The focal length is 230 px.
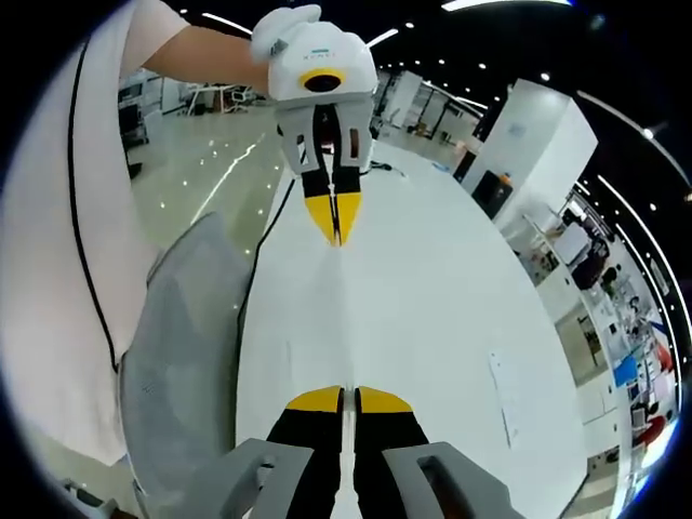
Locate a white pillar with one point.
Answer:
(536, 140)

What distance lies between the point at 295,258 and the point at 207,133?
4.85 metres

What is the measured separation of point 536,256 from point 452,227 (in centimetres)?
290.3

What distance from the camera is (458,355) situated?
1.546ft

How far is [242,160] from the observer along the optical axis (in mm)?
2912

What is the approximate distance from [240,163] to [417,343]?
3.47 metres

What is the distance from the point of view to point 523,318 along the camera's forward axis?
0.65 metres

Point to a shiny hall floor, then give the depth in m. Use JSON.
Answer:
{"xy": [204, 162], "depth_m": 2.639}

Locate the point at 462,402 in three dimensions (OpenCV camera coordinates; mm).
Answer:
(247, 269, 391)

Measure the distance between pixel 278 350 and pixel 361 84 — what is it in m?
0.38

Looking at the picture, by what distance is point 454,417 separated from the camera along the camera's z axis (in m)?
0.36

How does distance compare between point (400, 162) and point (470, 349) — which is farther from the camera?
point (400, 162)

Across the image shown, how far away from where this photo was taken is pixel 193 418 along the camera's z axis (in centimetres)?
20.6

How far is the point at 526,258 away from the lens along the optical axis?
8.480 ft

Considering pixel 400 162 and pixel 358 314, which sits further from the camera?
pixel 400 162

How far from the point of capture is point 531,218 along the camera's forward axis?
2.04 meters

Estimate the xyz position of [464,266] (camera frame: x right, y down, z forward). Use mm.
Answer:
(408, -37, 719)

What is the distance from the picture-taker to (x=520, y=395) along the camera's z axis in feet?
1.42

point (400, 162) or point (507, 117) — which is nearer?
point (400, 162)
